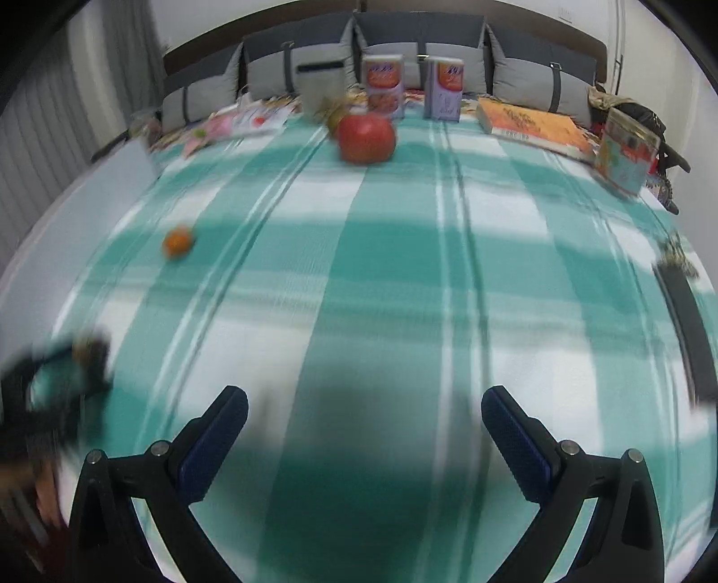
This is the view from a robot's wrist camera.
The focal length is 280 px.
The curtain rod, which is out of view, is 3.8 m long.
- Say the depth of the spot at (234, 356). In centimeters, please. Number only.
= 15.1
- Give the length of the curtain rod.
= 3.8 m
- What's the 3D distance the small orange mandarin at pixel (178, 241) to the red round fruit at pixel (366, 137) (centimeters)? Number only.
= 20.6
- Between the red round fruit at pixel (366, 137) and the small orange mandarin at pixel (178, 241), what's closest to the camera?
= small orange mandarin
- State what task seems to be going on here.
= A gripper seems to be moving over a cloth-covered surface, perhaps to pick up one of the items on it.
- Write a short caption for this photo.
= Gripper above a checked cloth with scattered items
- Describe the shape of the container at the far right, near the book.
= It is a cylinder.
